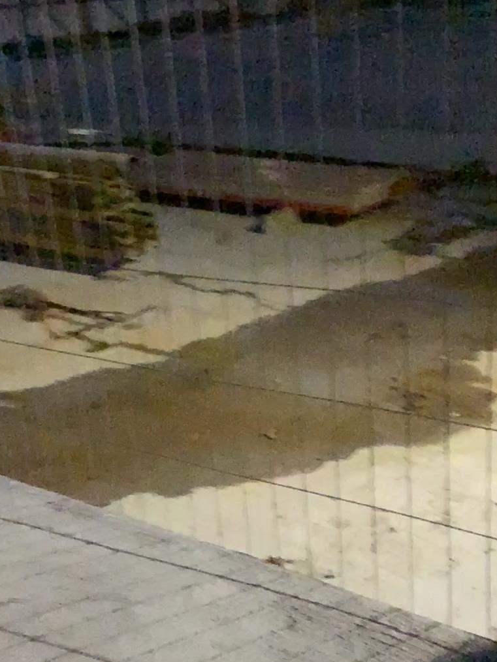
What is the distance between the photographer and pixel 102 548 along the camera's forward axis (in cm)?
300

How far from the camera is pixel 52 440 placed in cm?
441

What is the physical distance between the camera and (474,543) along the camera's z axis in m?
3.17

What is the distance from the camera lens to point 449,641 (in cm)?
241

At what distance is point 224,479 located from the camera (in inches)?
153

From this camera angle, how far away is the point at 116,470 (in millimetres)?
4121

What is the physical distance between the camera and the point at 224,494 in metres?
3.76
